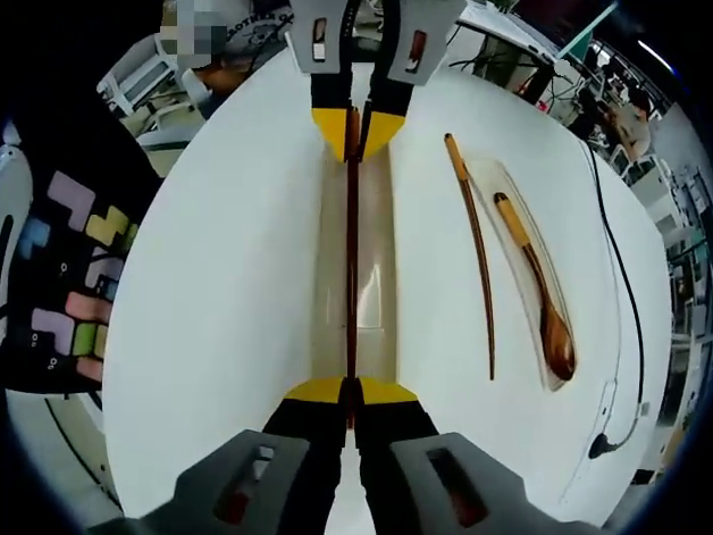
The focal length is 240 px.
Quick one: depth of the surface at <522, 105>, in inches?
10.2
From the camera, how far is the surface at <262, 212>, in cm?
17.4
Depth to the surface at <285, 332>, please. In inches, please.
5.9
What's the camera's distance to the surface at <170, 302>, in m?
0.150
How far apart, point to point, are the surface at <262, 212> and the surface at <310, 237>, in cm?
4.6
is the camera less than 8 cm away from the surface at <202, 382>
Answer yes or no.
No.
